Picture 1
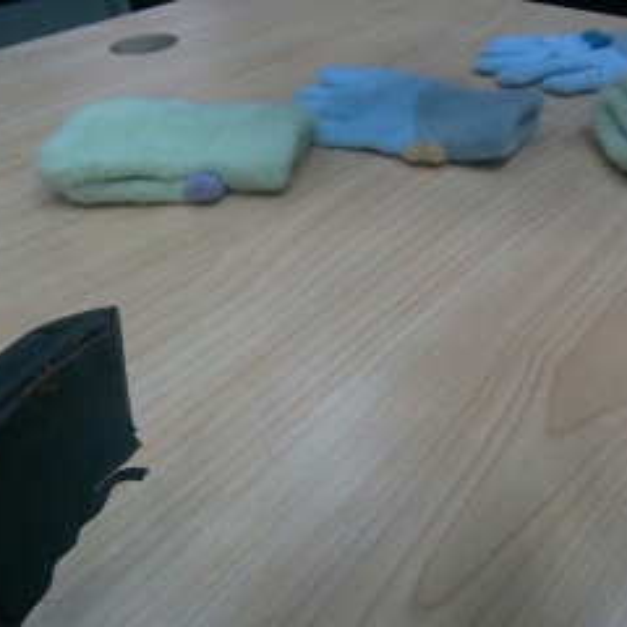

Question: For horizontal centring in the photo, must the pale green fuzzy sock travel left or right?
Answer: right

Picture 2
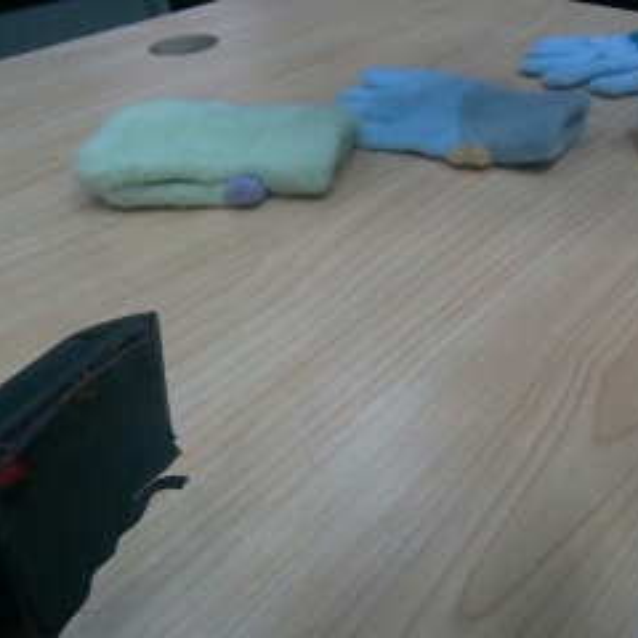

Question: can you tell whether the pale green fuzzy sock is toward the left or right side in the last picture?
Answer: left

